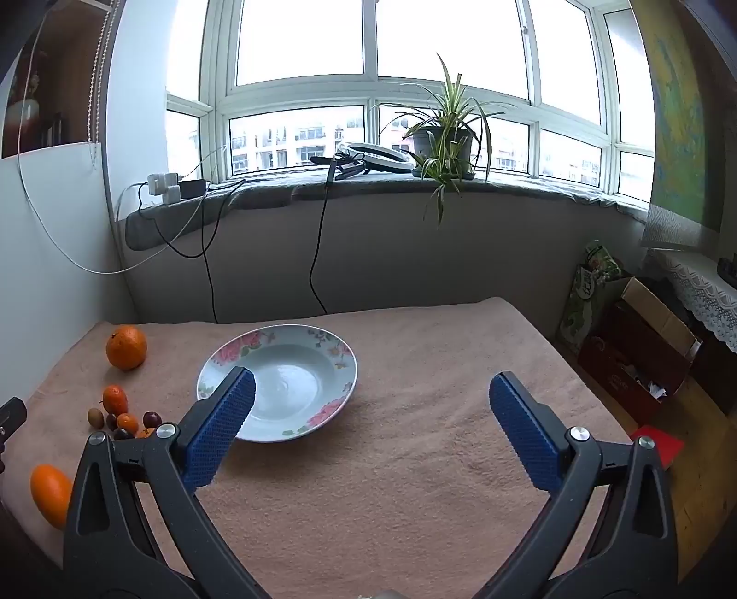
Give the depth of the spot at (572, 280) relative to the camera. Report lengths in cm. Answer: 66.4 centimeters.
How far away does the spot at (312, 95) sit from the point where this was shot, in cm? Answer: 99.6 centimeters.
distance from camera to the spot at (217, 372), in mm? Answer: 283 millimeters.
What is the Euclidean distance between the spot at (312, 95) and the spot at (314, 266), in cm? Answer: 92.5 centimeters.
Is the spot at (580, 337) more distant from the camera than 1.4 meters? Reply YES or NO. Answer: NO.
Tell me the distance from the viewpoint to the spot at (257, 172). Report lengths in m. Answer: 1.142 meters.
